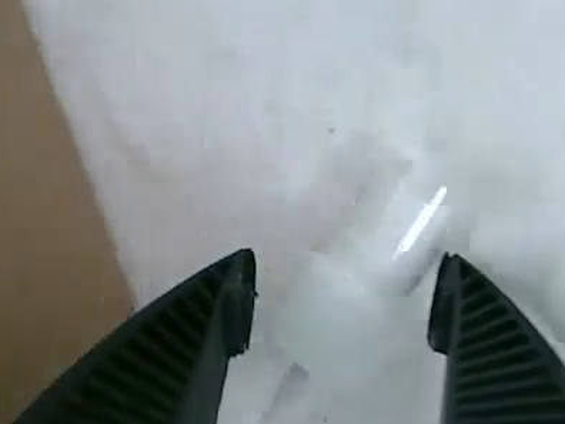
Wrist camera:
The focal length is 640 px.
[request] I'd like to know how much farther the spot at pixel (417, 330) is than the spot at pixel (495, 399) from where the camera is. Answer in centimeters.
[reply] 6.4
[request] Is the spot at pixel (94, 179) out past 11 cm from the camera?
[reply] yes
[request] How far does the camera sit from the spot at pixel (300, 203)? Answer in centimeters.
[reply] 16.0
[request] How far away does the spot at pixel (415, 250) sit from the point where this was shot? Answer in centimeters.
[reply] 14.9
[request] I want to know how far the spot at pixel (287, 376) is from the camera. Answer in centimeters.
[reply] 16.8
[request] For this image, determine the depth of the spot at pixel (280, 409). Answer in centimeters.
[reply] 16.9
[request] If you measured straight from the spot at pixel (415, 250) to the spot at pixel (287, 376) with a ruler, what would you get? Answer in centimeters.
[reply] 4.9
